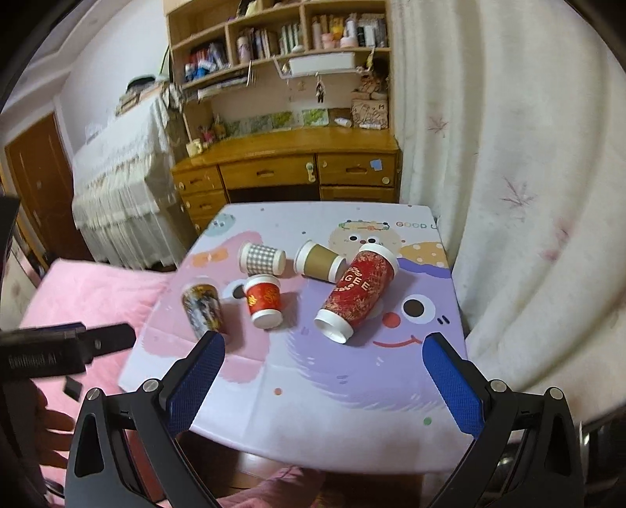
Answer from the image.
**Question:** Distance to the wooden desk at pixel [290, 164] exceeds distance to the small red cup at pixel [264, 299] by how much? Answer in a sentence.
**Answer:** Compared with the small red cup at pixel [264, 299], the wooden desk at pixel [290, 164] is farther from the lens by 82.3 cm.

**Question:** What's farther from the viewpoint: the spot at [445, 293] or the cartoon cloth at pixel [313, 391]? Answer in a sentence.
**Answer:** From the camera's viewpoint, the farther of the spot at [445, 293] and the cartoon cloth at pixel [313, 391] is the spot at [445, 293].

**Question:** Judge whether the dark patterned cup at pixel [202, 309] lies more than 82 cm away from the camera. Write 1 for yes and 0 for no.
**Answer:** 0

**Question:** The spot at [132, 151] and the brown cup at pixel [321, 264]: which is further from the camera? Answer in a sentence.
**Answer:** Between the spot at [132, 151] and the brown cup at pixel [321, 264], the greater distance from the camera belongs to the spot at [132, 151].

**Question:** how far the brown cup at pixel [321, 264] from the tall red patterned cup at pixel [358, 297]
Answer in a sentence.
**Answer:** The distance separating the brown cup at pixel [321, 264] and the tall red patterned cup at pixel [358, 297] is roughly 14.1 cm.

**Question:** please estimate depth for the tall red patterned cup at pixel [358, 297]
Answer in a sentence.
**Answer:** The distance from the camera to the tall red patterned cup at pixel [358, 297] is 45.8 cm.

